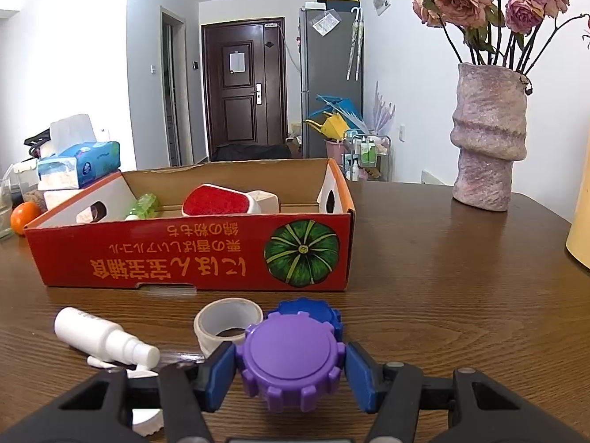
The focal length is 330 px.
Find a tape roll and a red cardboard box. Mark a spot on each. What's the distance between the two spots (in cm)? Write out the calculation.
Tape roll: at (224, 321), depth: about 22.9 cm
Red cardboard box: at (201, 256), depth: about 26.3 cm
Gap in the image plane: about 5.4 cm
Depth gap = 26.3 - 22.9 = 3.4 cm
Total distance = sqrt(gap in the image plane^2 + depth gap^2) = sqrt(5.4^2 + 3.4^2) = 6.4 cm
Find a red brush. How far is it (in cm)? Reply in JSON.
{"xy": [214, 201], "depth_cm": 37.6}
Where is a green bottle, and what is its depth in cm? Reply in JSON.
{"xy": [143, 206], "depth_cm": 42.0}
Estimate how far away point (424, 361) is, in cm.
20.2
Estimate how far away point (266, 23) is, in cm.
359.3
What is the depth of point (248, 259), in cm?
26.3
